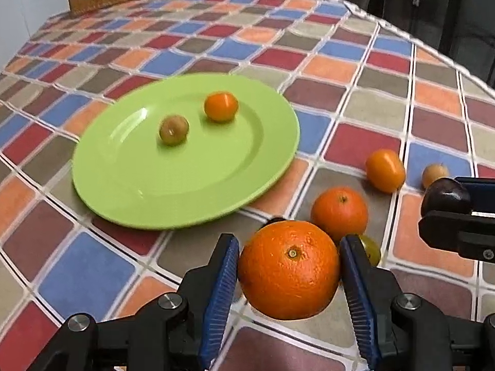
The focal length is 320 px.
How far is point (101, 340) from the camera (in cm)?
6.3
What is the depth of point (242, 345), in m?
0.166
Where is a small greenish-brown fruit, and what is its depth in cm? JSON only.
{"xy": [174, 130], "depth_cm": 27.8}
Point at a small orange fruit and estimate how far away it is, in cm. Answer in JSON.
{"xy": [220, 107], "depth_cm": 30.2}
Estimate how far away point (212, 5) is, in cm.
68.5
